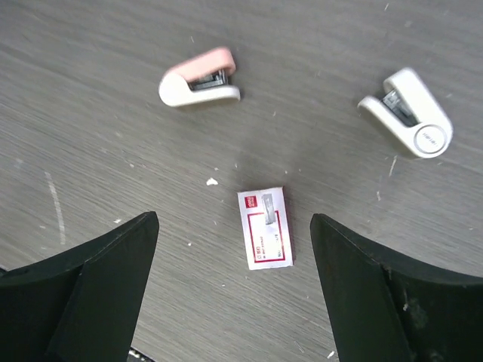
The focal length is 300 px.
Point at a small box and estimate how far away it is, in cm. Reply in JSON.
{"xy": [262, 207], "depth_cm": 25.2}
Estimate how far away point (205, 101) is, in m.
0.246
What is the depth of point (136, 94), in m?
0.284
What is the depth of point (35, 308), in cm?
6.1
